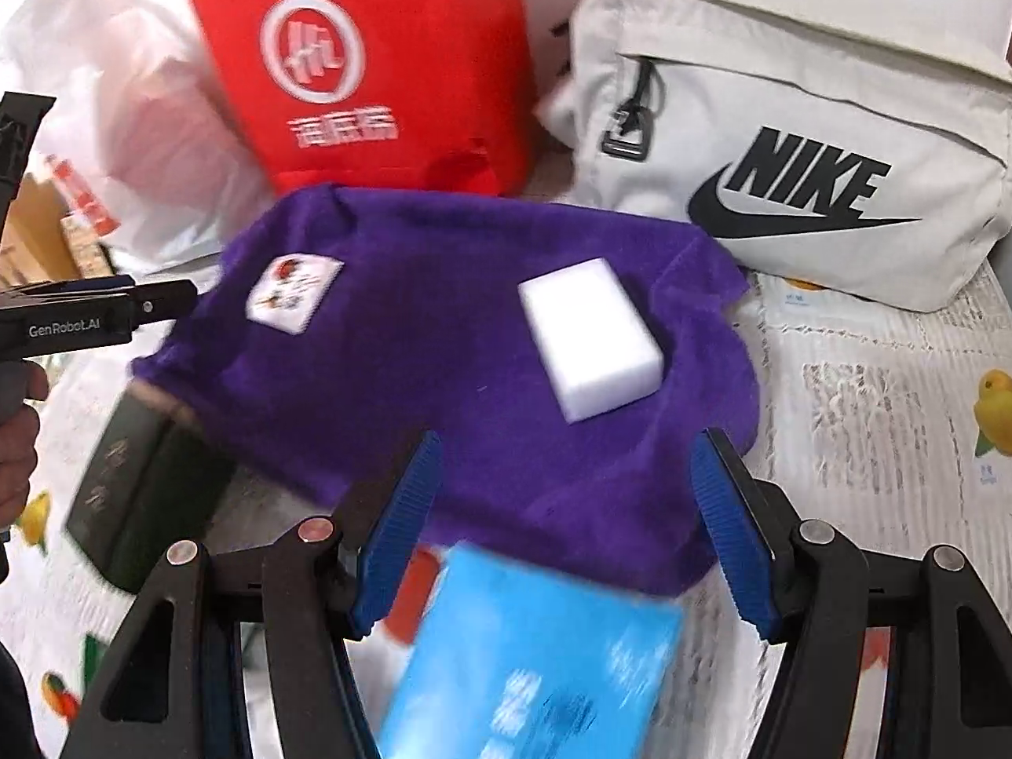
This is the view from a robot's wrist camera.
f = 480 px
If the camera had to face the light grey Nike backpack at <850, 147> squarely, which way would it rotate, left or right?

Right.

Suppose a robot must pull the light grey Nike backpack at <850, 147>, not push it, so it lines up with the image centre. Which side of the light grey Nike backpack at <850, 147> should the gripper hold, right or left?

Left.

